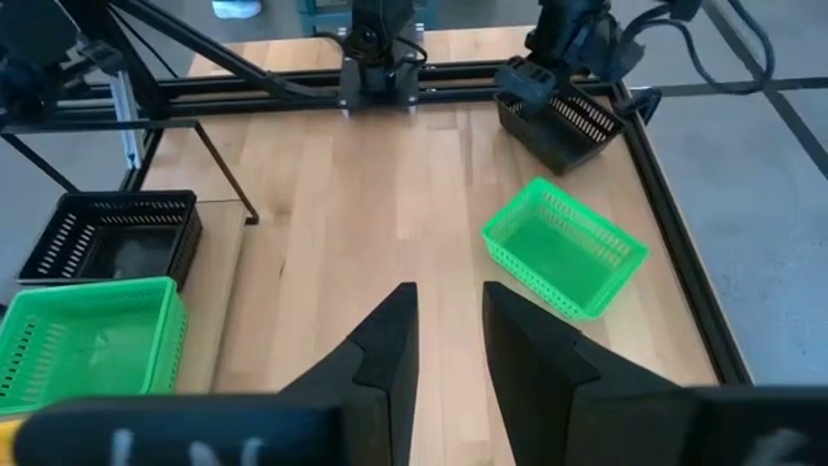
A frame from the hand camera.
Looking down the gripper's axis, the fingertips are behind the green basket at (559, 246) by 14.7 inches.
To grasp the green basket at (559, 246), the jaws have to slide right.
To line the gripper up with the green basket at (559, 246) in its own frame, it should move 6.6 inches right and 5.5 inches down.
